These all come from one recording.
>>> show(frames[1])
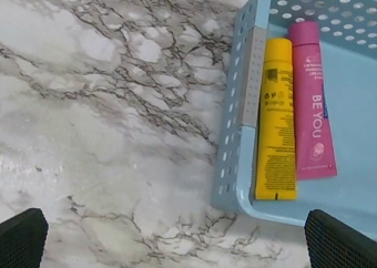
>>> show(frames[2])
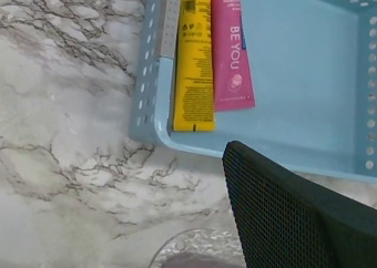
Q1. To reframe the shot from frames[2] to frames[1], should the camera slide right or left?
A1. left

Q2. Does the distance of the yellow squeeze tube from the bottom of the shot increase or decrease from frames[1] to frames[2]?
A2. increase

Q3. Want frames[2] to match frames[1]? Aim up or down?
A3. up

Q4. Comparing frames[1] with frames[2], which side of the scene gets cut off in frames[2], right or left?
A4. left

